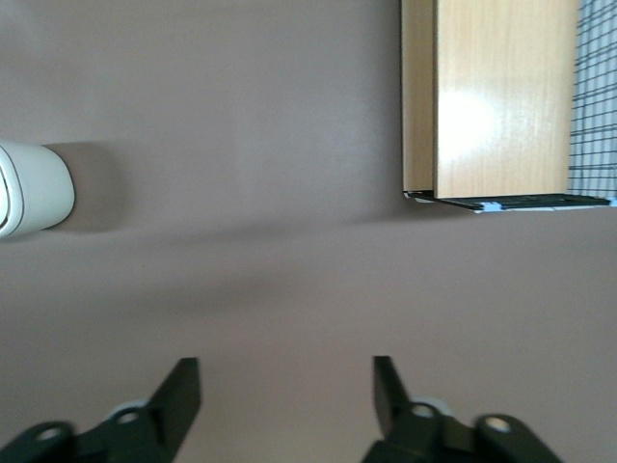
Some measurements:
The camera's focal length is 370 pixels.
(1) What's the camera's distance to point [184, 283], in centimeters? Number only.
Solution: 60.3
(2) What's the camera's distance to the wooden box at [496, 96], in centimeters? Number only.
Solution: 41.7
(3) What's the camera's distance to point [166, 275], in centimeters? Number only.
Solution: 60.0
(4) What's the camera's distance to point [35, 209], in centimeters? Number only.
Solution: 48.3
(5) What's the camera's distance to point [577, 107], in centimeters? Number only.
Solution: 41.7
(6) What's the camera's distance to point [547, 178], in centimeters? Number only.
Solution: 43.4
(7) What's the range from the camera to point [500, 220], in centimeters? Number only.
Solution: 60.0
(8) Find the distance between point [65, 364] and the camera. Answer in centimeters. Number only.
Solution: 62.0
